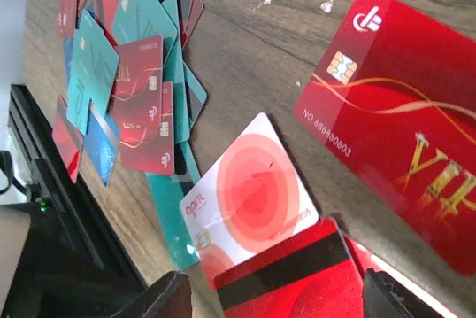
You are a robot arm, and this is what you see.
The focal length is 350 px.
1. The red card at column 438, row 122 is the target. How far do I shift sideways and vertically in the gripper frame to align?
4.8 cm to the right and 4.0 cm up.
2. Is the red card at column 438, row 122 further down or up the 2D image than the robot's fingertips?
Up.
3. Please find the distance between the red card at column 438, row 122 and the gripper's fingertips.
~6.9 cm.
